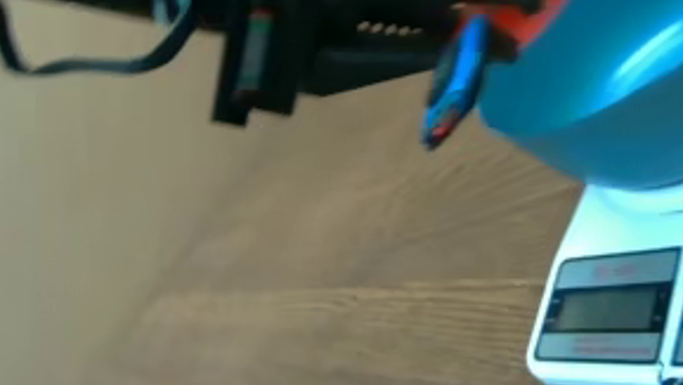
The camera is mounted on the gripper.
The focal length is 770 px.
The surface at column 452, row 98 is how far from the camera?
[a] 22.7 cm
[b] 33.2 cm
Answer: a
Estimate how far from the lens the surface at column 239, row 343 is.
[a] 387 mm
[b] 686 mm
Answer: b
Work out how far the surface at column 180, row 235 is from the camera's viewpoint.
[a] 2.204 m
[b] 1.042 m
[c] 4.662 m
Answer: b
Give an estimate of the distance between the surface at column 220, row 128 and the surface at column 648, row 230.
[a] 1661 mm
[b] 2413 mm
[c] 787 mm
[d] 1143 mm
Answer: c
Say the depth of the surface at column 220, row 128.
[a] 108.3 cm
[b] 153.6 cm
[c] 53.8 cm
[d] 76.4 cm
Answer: a
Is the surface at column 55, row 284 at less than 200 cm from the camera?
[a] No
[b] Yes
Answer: b
